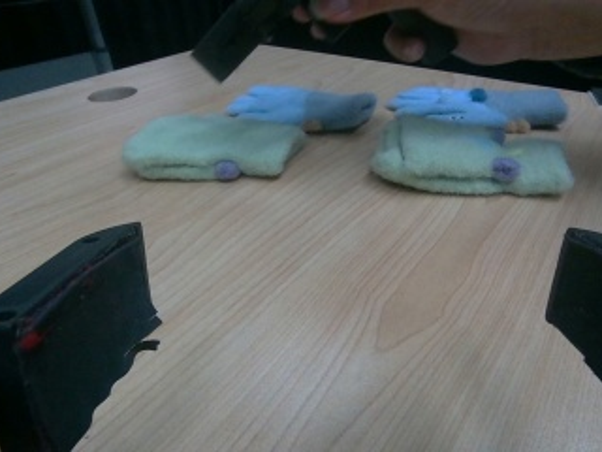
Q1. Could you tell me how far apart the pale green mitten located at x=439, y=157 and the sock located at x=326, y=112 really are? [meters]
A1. 0.117 m

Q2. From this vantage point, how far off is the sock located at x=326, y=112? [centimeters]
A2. 32.5 cm

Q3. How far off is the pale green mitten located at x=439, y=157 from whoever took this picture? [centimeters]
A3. 24.0 cm

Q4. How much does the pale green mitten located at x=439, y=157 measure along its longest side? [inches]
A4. 4.4 in

